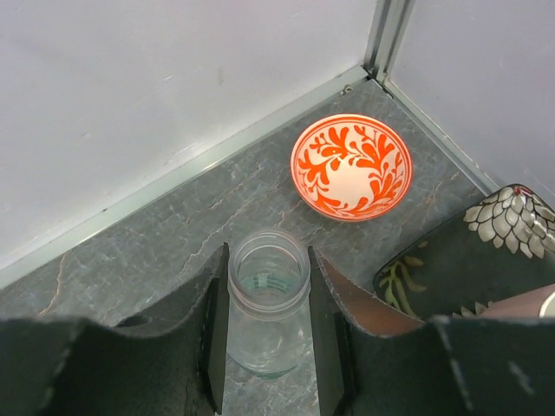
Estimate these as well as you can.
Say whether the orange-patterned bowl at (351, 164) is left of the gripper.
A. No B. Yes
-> A.
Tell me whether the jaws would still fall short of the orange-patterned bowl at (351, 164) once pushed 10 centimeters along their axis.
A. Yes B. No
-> A.
